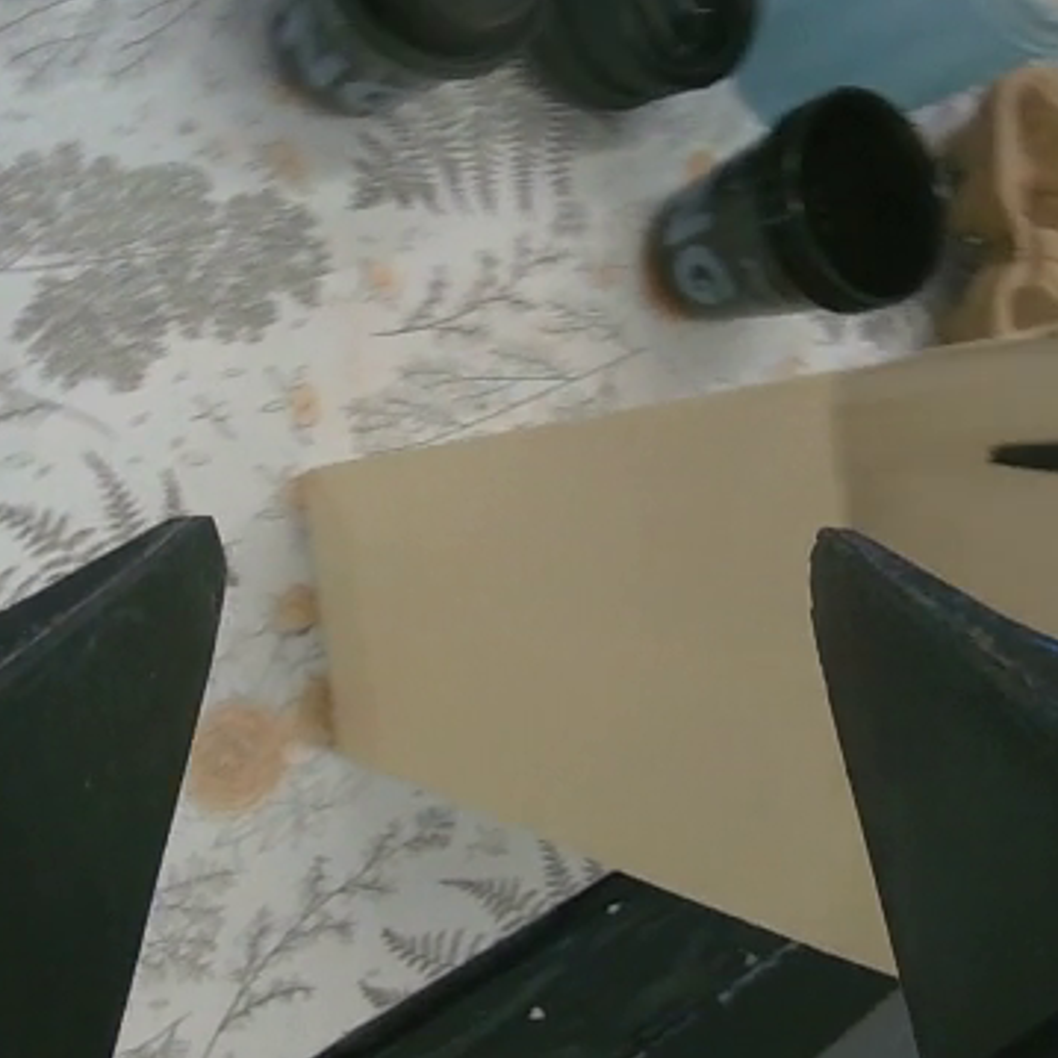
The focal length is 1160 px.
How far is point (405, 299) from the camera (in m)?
0.473
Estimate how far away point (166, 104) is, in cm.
43.1
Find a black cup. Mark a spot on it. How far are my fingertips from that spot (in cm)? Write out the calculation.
Where the fingertips would meet: at (511, 548), depth: about 14.9 cm
Black cup: at (803, 237), depth: about 43.6 cm
Forward = object depth - fingertip depth = 43.6 - 14.9 = 28.7 cm
Right of the fingertips: about 10.7 cm
Down from the fingertips: about -8.3 cm
Straight-line distance = sqrt(forward^2 + right^2 + down^2) = sqrt(28.7^2 + 10.7^2 + (-8.3)^2) = 31.7 cm
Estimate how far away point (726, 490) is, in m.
0.235
